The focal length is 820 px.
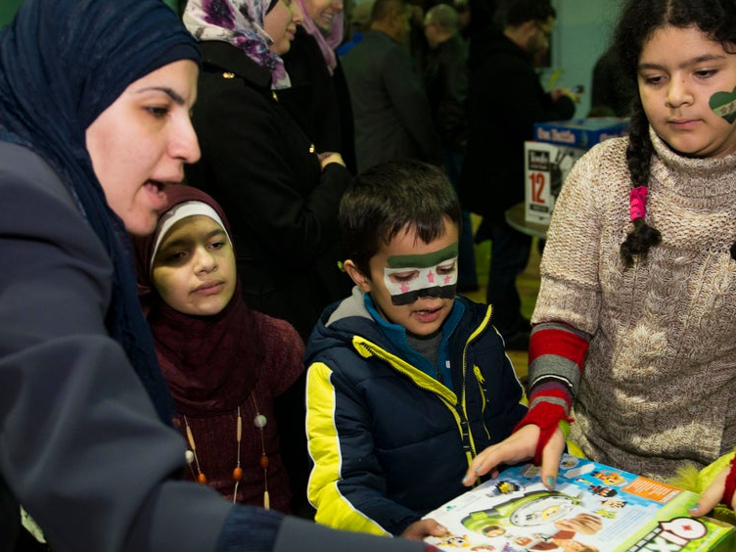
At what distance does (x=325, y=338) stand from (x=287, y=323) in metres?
0.38

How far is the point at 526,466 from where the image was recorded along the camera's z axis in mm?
1285

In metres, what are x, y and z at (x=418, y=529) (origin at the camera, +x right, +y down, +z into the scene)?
(0.07, 0.33, 1.07)

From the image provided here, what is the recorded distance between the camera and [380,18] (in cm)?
435

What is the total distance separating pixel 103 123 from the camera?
92 cm

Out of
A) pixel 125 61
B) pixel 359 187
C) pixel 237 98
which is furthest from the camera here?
pixel 237 98

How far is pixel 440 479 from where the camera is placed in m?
1.46

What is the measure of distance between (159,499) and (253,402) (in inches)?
39.7

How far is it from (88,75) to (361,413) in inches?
30.1

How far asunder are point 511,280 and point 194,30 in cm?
239

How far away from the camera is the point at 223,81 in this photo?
76.5 inches

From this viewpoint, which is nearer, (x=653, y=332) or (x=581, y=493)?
(x=581, y=493)

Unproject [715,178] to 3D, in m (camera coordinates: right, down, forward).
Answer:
(0.57, -0.16, 1.34)

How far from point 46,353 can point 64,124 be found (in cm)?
36

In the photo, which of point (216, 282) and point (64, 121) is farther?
point (216, 282)

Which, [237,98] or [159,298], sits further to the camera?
[237,98]

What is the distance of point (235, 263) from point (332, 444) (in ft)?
1.75

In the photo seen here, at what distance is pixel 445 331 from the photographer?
154 centimetres

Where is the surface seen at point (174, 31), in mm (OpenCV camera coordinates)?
(-222, -280, 938)

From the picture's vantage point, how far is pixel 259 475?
167 cm

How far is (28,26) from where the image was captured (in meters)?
0.95

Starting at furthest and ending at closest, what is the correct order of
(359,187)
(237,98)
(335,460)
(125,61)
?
(237,98) > (359,187) > (335,460) > (125,61)

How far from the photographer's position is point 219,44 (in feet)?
6.60
